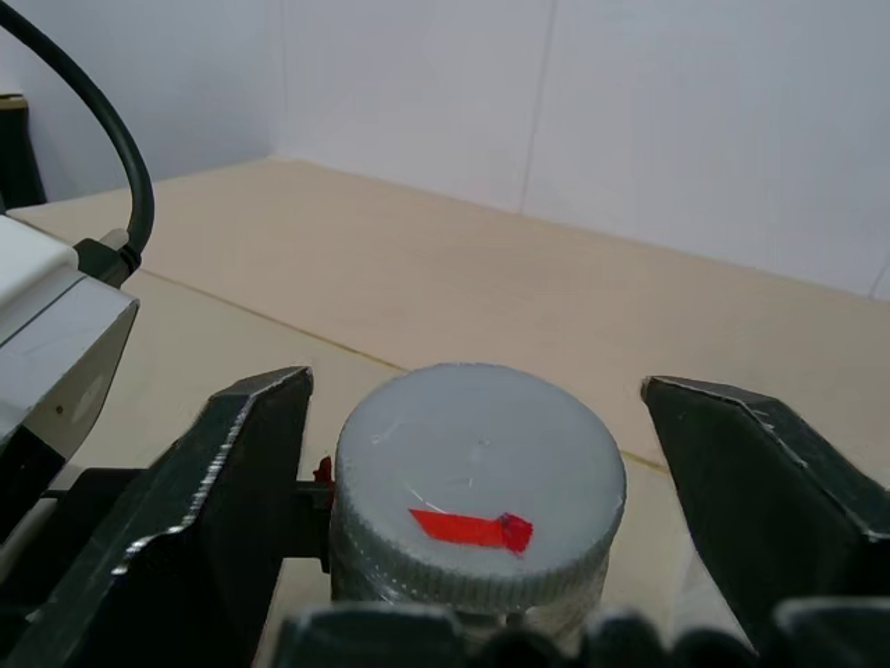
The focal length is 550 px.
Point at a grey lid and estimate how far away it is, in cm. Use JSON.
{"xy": [477, 480], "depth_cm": 7.9}
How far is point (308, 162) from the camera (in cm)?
78.5
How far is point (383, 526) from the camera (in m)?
0.07
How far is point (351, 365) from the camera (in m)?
0.36
